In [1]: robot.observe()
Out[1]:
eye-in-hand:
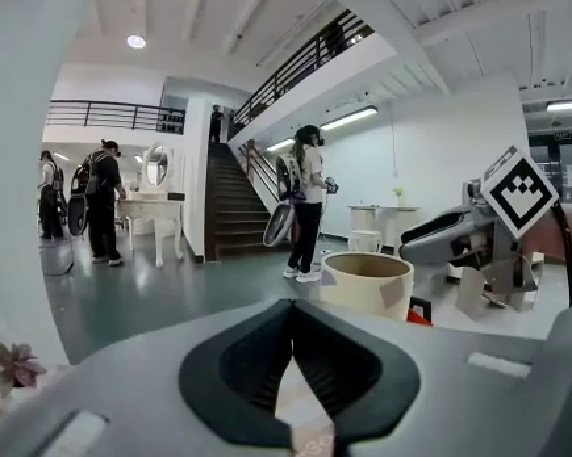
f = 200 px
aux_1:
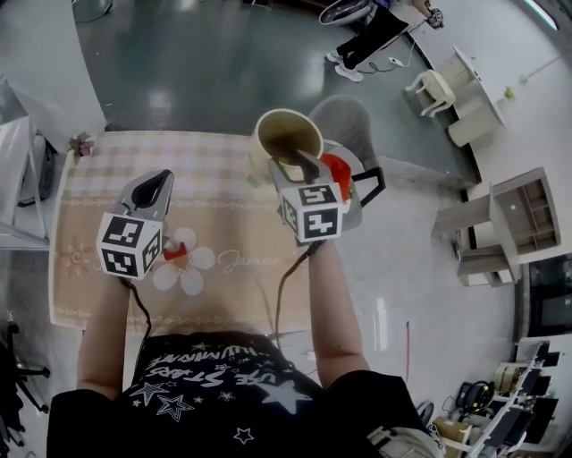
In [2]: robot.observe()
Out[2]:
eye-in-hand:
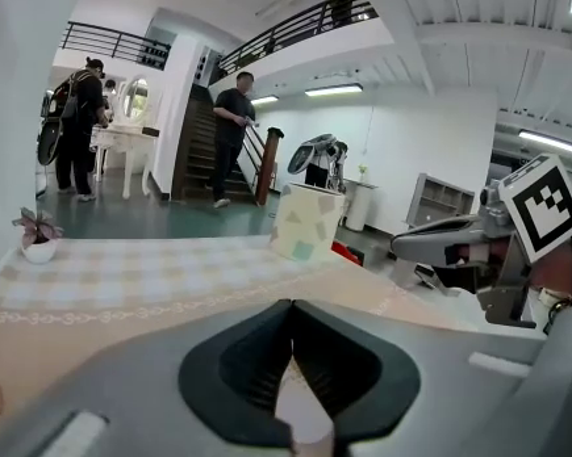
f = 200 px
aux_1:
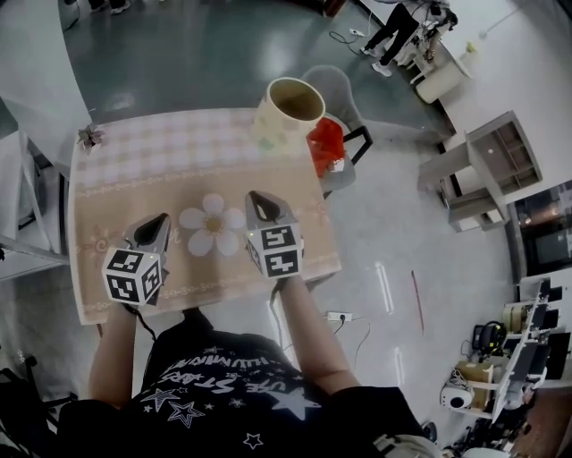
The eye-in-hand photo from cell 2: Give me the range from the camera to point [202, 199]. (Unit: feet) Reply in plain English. In camera coordinates, point [202, 199] has a depth of 9.0 ft.
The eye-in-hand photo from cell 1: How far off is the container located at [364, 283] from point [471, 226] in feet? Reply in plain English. distance from point [471, 226] to the container located at [364, 283] is roughly 0.6 ft
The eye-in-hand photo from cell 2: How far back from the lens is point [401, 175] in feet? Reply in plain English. The estimated depth of point [401, 175] from the camera is 9.0 ft.
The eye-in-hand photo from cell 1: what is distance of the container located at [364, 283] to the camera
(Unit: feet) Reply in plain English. The container located at [364, 283] sits 1.0 ft from the camera.
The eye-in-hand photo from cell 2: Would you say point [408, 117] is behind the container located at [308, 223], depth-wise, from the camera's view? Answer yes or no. yes
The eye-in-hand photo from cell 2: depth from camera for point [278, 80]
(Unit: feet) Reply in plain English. The estimated depth of point [278, 80] from the camera is 10.5 ft.
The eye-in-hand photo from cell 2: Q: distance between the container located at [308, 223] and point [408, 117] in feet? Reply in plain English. The container located at [308, 223] and point [408, 117] are 10.7 ft apart.
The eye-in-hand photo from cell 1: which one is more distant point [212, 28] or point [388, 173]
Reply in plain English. Of point [212, 28] and point [388, 173], the camera is farther from point [212, 28].
